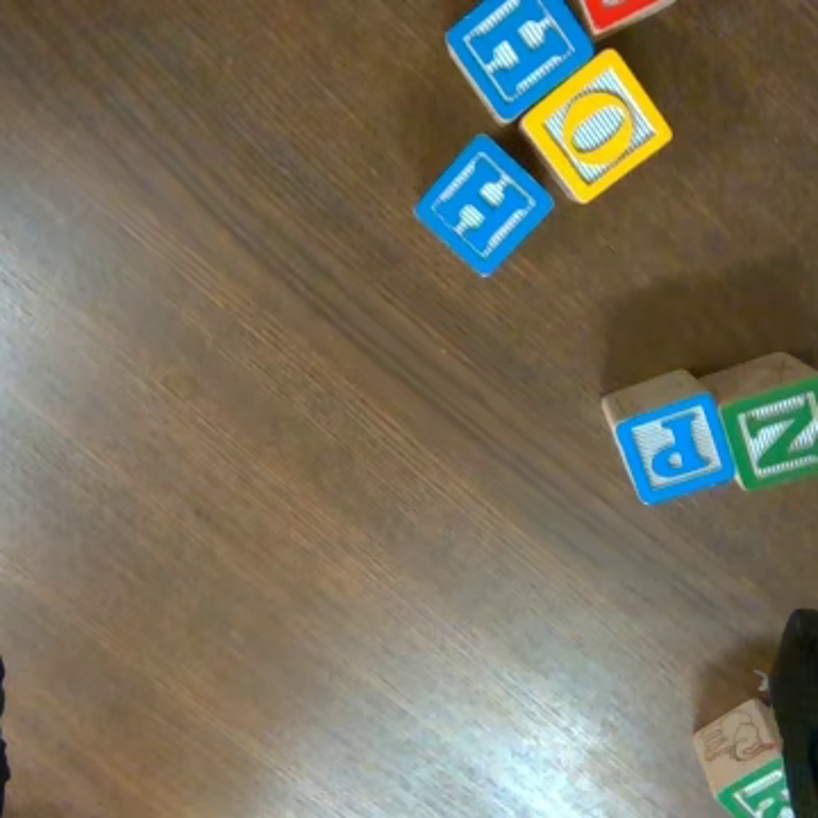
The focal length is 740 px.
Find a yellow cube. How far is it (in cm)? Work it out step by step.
Location: (598, 128)
Edge pixels: (547, 162), (644, 91)
Span in pixels = √((644 − 547)² + (162 − 91)²) = 120 px
Physical span ≈ 3.1 cm
Distance = focal length × physical span / span in pixels = 740 × 3.1 / 120 = 19.1 cm
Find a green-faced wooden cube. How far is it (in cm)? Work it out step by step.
Location: (769, 394)
Edge pixels: (757, 359), (796, 478)
Span in pixels = √((796 − 757)² + (478 − 359)²) = 125 px
Physical span ≈ 4.0 cm
Distance = focal length × physical span / span in pixels = 740 × 4.0 / 125 = 23.7 cm
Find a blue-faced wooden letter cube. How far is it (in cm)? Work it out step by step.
Location: (487, 203)
Edge pixels: (448, 246), (519, 166)
Span in pixels = √((519 − 448)² + (246 − 166)²) = 107 px
Physical span ≈ 3.0 cm
Distance = focal length × physical span / span in pixels = 740 × 3.0 / 107 = 20.7 cm
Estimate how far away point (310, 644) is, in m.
0.307
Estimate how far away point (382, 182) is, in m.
0.248
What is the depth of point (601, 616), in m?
0.282
